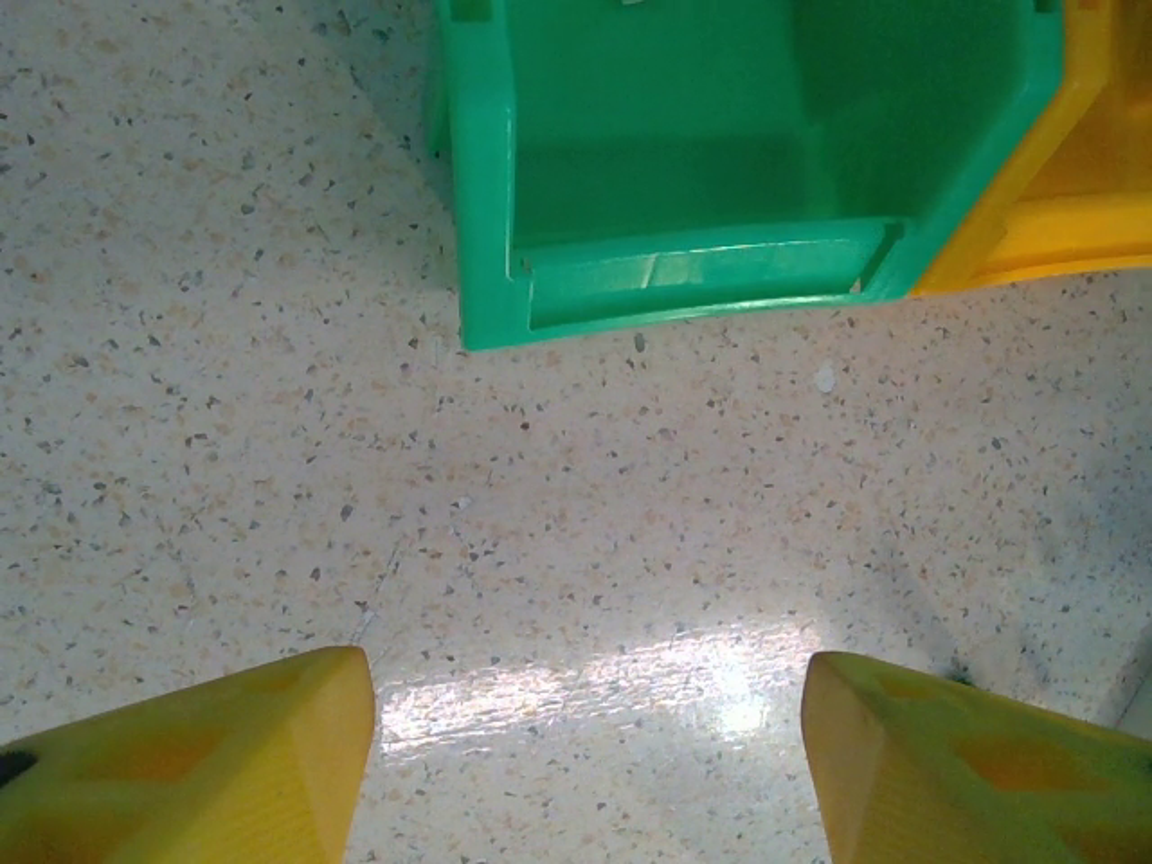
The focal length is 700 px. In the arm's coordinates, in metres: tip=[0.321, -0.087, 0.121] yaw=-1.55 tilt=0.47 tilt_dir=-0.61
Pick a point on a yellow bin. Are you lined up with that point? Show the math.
Yellow bin: at (1066, 207)
Going straight down, the gripper lands at: (476, 516)
Gap right in the picture ≈ 0.144 m
Gap up in the picture ≈ 0.082 m
Picture right, in the arm's axes = (cos(yaw), sin(yaw)) = (cos(-1.55), sin(-1.55)) = (0.021, -1.000)
Picture up, in the arm's axes = (-sin(yaw), cos(yaw)) = (1.000, 0.021)
Move = gap right × picture right + gap up × picture up = 0.144 × (0.021, -1.000) + 0.082 × (1.000, 0.021) = (0.085, -0.142) m
New position = tip + move = (0.321, -0.087) + (0.085, -0.142) = (0.406, -0.229) m
Distance to move = √(0.085² + (-0.142)²) = 0.165 m
Lined up (within 0.02 m)? 0.165 ≥ 0.02, so no
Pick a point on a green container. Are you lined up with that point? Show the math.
Green container: at (666, 161)
Going straight down, the gripper lands at: (476, 516)
Gap right in the picture ≈ 0.054 m
Gap up in the picture ≈ 0.100 m
Picture right, in the arm's axes = (cos(yaw), sin(yaw)) = (cos(-1.55), sin(-1.55)) = (0.021, -1.000)
Picture up, in the arm's axes = (-sin(yaw), cos(yaw)) = (1.000, 0.021)
Move = gap right × picture right + gap up × picture up = 0.054 × (0.021, -1.000) + 0.100 × (1.000, 0.021) = (0.101, -0.052) m
New position = tip + move = (0.321, -0.087) + (0.101, -0.052) = (0.422, -0.139) m
Distance to move = √(0.101² + (-0.052)²) = 0.114 m
Lined up (within 0.02 m)? 0.114 ≥ 0.02, so no
